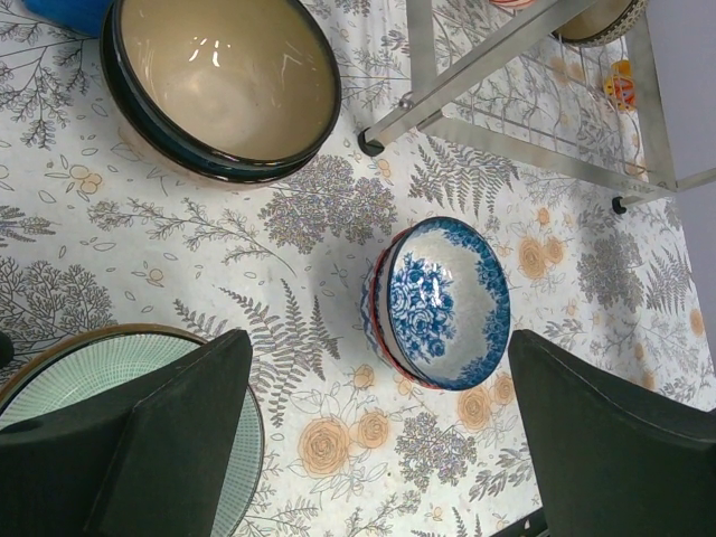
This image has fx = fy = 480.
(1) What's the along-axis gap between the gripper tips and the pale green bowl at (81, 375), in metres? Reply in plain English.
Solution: 0.015 m from the fingertips.
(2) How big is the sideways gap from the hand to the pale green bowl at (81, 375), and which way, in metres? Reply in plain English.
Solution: About 0.128 m left.
